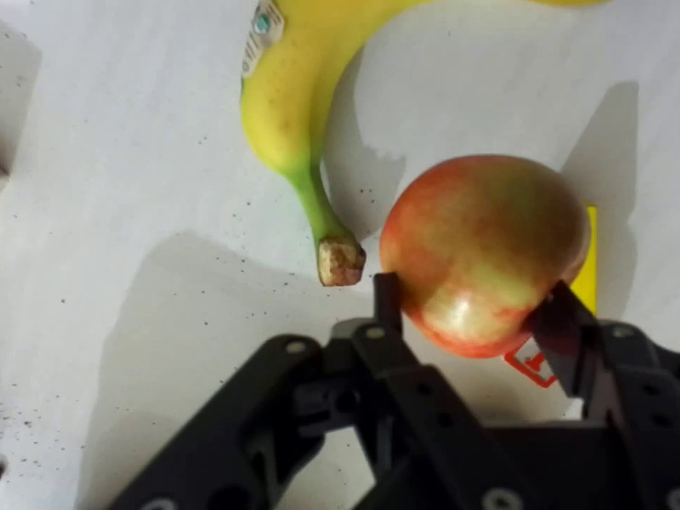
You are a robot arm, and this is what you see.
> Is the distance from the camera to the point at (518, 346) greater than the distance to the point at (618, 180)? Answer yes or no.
no
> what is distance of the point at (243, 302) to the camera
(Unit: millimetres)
approximately 278 millimetres
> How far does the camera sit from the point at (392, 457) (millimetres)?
approximately 101 millimetres
